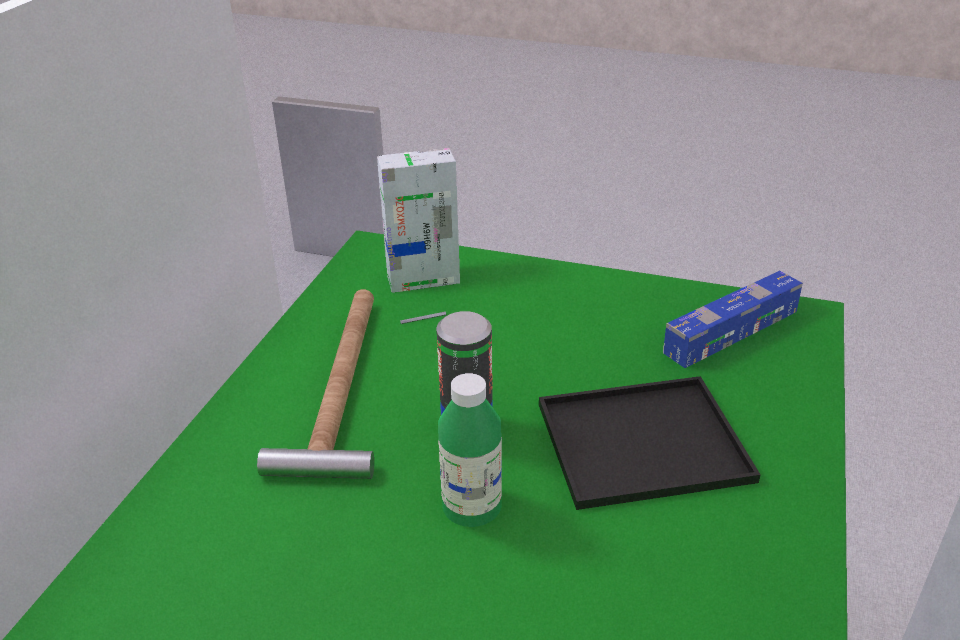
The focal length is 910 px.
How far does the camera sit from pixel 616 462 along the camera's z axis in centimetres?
90.3

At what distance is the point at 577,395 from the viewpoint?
97.7cm

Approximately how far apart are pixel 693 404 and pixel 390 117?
116.26 inches

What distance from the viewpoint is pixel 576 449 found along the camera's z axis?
0.92 m

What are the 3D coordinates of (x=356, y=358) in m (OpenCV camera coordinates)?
(-0.139, 0.043, 1.029)

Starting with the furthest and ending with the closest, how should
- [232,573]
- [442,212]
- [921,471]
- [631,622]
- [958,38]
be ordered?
[958,38], [921,471], [442,212], [232,573], [631,622]

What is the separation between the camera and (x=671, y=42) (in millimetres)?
4261

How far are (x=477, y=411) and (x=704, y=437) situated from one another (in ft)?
0.91

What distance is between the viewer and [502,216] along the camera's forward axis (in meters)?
3.01

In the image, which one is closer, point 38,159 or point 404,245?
point 38,159

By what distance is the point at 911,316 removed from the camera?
250.7 centimetres

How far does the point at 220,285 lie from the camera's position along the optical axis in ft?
4.15

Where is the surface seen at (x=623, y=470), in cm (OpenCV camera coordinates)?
(14.1, 14.8, 89.4)

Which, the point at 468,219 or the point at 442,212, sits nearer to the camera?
the point at 442,212

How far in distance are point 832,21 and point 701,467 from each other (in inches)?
144.03

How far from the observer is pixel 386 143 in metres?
3.51

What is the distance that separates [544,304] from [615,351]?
4.94 inches

